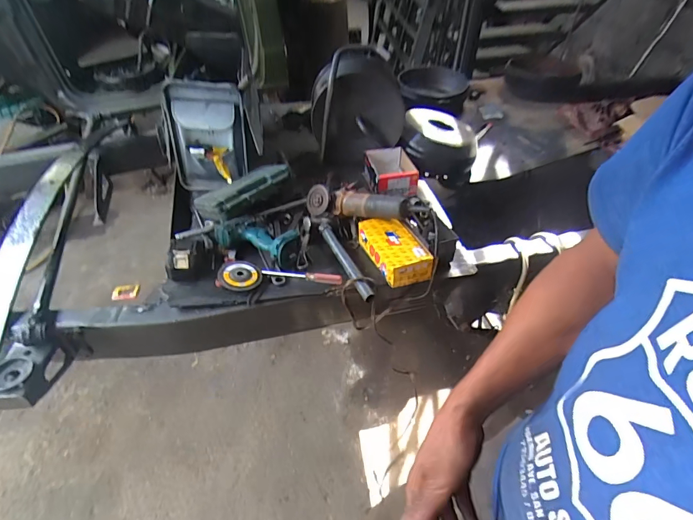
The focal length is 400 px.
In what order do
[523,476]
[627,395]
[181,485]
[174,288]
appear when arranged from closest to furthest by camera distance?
[627,395] < [523,476] < [174,288] < [181,485]

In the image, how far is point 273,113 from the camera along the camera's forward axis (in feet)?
5.01

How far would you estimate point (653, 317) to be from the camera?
0.733ft

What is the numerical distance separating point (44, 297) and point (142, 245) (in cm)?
125.6

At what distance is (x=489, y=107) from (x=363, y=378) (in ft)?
3.80

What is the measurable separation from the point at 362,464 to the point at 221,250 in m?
0.80

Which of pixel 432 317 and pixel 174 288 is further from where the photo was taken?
pixel 432 317

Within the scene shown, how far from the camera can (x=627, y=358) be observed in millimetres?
238

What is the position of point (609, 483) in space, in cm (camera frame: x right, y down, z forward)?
(16.3, 13.8, 24.7)

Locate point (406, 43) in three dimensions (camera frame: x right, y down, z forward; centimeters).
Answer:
(38.3, -138.3, 258.4)

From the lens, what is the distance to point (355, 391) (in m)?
1.43

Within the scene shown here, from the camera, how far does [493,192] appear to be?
137.9 cm

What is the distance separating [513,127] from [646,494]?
151.0cm

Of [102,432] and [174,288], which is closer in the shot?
[174,288]

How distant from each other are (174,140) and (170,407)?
36.17 inches

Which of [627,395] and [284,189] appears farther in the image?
[284,189]

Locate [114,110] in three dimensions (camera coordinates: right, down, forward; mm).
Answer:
(-1107, -714, 1934)

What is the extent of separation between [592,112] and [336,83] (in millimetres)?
976

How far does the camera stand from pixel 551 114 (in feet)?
4.92

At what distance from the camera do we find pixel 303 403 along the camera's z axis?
1.41m

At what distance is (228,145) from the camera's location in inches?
43.53

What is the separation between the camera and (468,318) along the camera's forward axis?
41.19 inches

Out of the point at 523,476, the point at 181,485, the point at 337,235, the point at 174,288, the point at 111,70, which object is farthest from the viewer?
the point at 111,70
